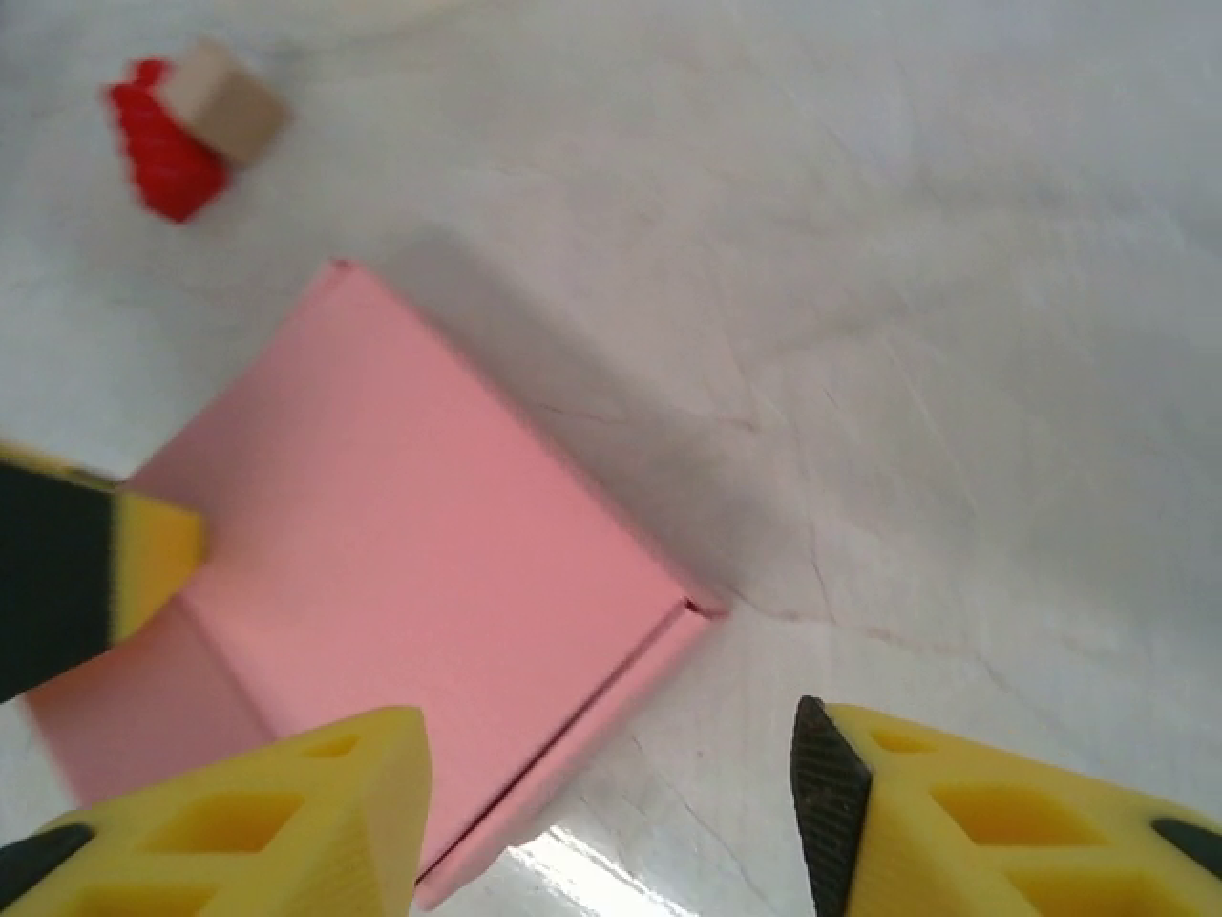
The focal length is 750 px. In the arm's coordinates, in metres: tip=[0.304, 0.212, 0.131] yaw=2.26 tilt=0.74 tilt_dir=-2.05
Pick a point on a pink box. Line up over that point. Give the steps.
Pink box: at (413, 553)
Where the gripper would land: (763, 676)
Offset right in the picture ≈ -0.079 m
Offset up in the picture ≈ 0.033 m
Picture right, in the arm's axes = (cos(yaw), sin(yaw)) = (cos(2.26), sin(2.26)) = (-0.636, 0.772)
Picture up, in the arm's axes = (-sin(yaw), cos(yaw)) = (-0.772, -0.636)
Move = offset right × picture right + offset up × picture up = -0.079 × (-0.636, 0.772) + 0.033 × (-0.772, -0.636) = (0.025, -0.082) m
Goal = tip + move = (0.304, 0.212) + (0.025, -0.082) = (0.329, 0.130) m
Distance to move = √(0.025² + (-0.082)²) = 0.086 m
Lined up before moving (within 0.02 m)? 0.086 ≥ 0.02, so no
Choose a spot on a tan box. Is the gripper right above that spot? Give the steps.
Tan box: at (214, 96)
Where the gripper would land: (763, 676)
Offset right in the picture ≈ -0.188 m
Offset up in the picture ≈ 0.211 m
Picture right, in the arm's axes = (cos(yaw), sin(yaw)) = (cos(2.26), sin(2.26)) = (-0.636, 0.772)
Picture up, in the arm's axes = (-sin(yaw), cos(yaw)) = (-0.772, -0.636)
Move = offset right × picture right + offset up × picture up = -0.188 × (-0.636, 0.772) + 0.211 × (-0.772, -0.636) = (-0.043, -0.279) m
Goal = tip + move = (0.304, 0.212) + (-0.043, -0.279) = (0.261, -0.067) m
Distance to move = √((-0.043)² + (-0.279)²) = 0.282 m
Lined up (within 0.02 m)? 0.282 ≥ 0.02, so no
